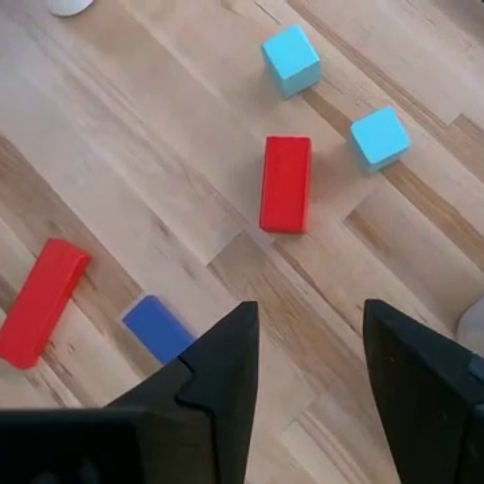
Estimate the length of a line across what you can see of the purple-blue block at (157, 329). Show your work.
Physical span ≈ 2.7 cm
Opposite edges: (142, 343), (172, 316)
Apparent span = √((172 − 142)² + (343 − 316)²) = 40 px
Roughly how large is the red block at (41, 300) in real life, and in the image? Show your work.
Physical span ≈ 9.2 cm
Opposite edges: (9, 362), (71, 244)
Apparent span = √((71 − 9)² + (362 − 244)²) = 133 px
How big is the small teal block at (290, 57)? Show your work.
Physical span ≈ 4.0 cm
Opposite edges: (278, 35), (307, 88)
Apparent span = √((307 − 278)² + (88 − 35)²) = 60 px
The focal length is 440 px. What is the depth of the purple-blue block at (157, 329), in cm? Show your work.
Depth = focal length × physical span / apparent span = 440 × 2.7 / 40 = 29.7 cm
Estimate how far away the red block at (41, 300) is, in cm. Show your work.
Depth = focal length × physical span / apparent span = 440 × 9.2 / 133 = 30.4 cm
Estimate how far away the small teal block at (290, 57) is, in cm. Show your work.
Depth = focal length × physical span / apparent span = 440 × 4.0 / 60 = 29.3 cm
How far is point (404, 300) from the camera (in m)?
0.297
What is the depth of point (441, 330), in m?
0.293
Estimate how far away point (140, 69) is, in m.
0.330
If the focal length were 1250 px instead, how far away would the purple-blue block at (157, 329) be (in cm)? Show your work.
Depth = focal length × physical span / apparent span = 1250 × 2.7 / 40 = 84.4 cm
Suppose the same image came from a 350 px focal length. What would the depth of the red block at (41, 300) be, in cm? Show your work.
Depth = focal length × physical span / apparent span = 350 × 9.2 / 133 = 24.2 cm
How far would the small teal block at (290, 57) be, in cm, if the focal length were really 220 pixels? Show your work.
Depth = focal length × physical span / apparent span = 220 × 4.0 / 60 = 14.7 cm
